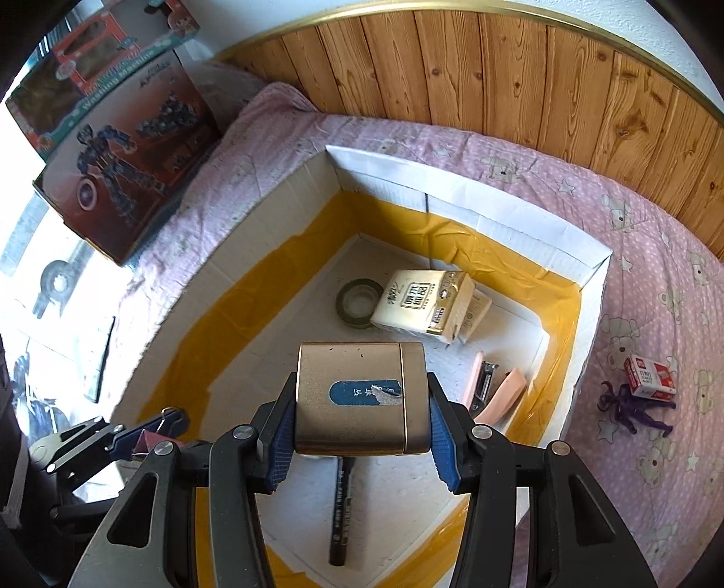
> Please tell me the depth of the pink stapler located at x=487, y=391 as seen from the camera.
About 18.6 centimetres from the camera.
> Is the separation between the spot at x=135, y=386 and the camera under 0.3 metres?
yes
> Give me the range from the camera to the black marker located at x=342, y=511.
17.5 centimetres or so.
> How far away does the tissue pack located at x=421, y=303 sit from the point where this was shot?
The depth is 20.6 centimetres.
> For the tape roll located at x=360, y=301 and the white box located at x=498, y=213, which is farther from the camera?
The more distant is the tape roll.
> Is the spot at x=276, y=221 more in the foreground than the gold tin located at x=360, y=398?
no
